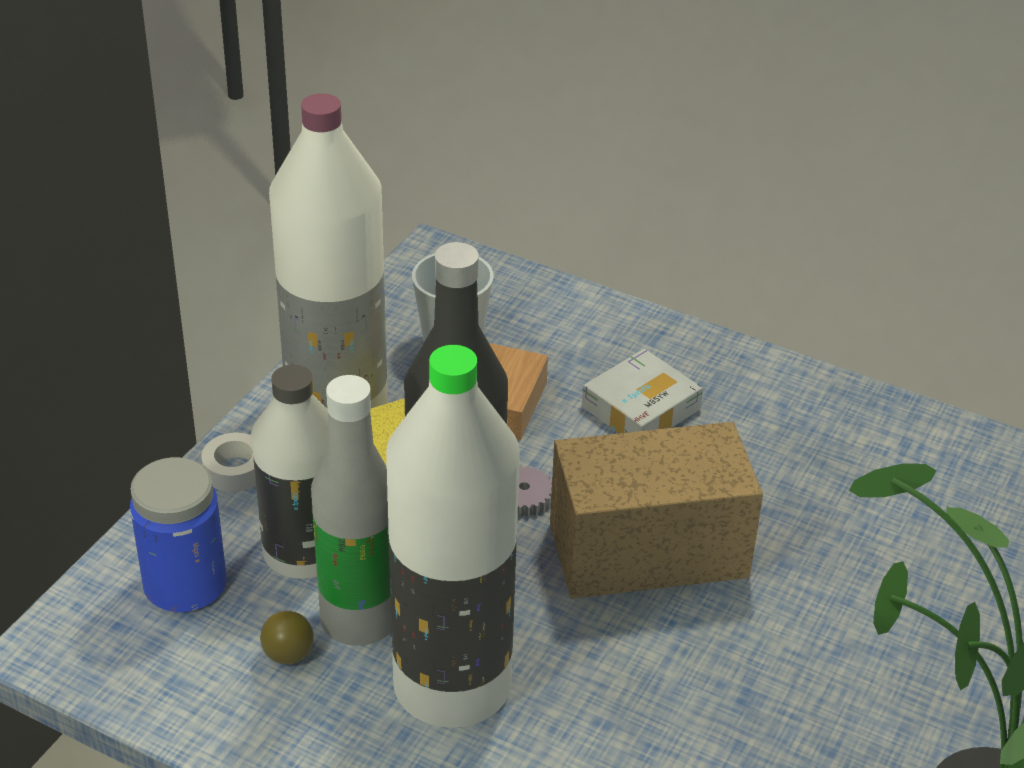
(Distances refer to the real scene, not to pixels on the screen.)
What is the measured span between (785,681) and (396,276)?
582 mm

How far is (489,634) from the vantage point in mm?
1242

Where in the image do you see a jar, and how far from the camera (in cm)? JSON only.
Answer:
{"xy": [178, 534], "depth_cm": 131.2}

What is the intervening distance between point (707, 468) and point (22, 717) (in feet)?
3.377

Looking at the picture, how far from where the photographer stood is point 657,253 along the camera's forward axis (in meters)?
2.899

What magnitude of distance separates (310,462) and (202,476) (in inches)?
3.20

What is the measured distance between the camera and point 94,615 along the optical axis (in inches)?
53.87

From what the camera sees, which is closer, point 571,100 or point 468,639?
point 468,639

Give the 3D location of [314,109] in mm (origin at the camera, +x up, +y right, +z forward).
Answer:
(207, -149, 1344)

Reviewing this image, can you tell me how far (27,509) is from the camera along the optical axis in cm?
191.6

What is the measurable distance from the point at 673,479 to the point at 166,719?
416 mm

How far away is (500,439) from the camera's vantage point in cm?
115.5

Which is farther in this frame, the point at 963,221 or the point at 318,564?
the point at 963,221

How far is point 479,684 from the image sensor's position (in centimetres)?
127.1

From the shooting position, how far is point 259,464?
134.0cm

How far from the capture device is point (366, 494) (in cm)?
125.9

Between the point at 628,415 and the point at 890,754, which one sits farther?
the point at 628,415

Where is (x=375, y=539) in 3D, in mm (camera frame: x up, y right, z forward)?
(-112, -98, 1284)
